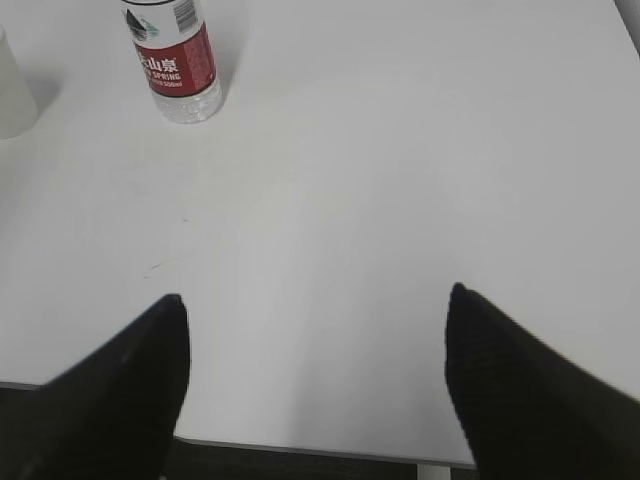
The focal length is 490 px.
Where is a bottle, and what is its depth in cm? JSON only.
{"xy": [167, 29], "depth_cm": 38.9}
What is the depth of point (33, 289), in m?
0.374
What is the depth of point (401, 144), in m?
0.449
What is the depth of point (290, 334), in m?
0.348
